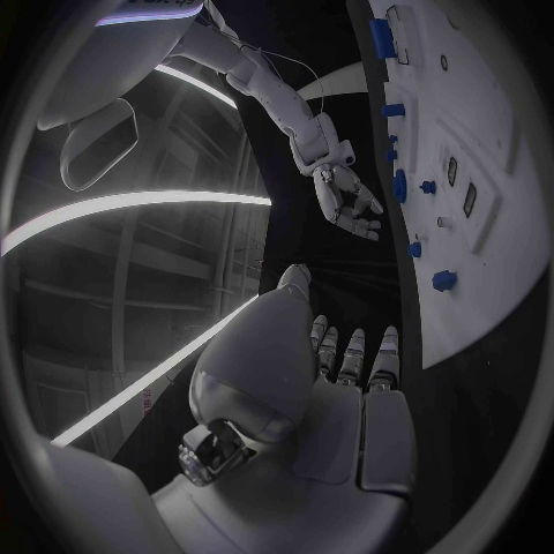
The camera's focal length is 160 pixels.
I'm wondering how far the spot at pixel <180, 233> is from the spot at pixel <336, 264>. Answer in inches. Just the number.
84.0

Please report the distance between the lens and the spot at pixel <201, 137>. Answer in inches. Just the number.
87.1

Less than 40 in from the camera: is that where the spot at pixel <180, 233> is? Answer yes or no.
No

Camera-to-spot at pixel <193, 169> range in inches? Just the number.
85.5

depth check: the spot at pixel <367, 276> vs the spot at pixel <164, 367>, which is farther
spot at pixel <164, 367>

